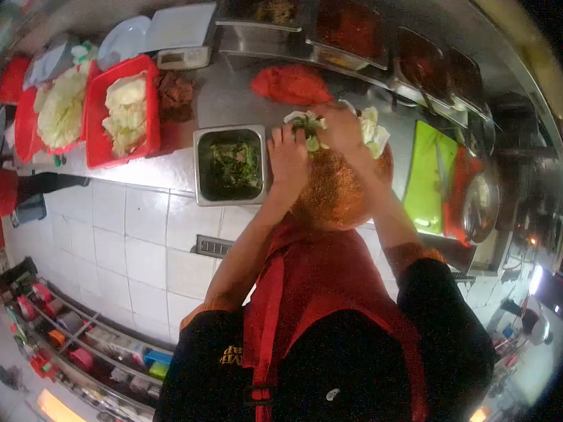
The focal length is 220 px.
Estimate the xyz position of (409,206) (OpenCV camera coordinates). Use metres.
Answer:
(0.402, -0.015, 0.593)

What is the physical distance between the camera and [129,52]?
0.412 m

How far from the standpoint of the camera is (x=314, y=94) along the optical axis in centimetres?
49.6

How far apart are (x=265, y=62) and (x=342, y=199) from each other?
40.6 centimetres

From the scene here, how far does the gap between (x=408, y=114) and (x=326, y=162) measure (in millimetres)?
320

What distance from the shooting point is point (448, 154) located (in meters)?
0.557

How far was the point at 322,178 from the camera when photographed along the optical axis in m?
0.541

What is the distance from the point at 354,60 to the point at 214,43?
368 millimetres

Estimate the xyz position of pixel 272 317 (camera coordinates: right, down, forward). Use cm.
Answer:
(-0.9, 13.4, 24.9)

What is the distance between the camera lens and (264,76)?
0.476 m

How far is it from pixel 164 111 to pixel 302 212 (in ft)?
1.500

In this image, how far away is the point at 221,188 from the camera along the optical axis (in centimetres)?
53.0

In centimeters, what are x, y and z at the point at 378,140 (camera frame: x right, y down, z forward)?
(25.4, -18.1, 50.5)

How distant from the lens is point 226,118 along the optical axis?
527 mm

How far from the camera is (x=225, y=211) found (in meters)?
1.451

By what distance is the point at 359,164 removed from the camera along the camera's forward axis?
357mm

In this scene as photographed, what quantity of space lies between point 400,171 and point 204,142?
554 millimetres
